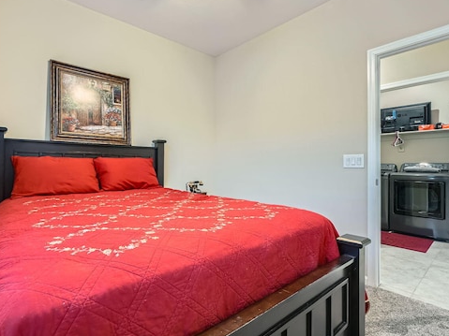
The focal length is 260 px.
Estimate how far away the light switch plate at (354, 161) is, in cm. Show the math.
Edge pixels: (342, 161), (364, 161)
Actual span ≈ 20.1 cm
Span in the image = 364 - 342 = 22 px
Distance from the camera = focal length · actual span / span in the image = 260 · 20.1 / 22 = 237.5 cm
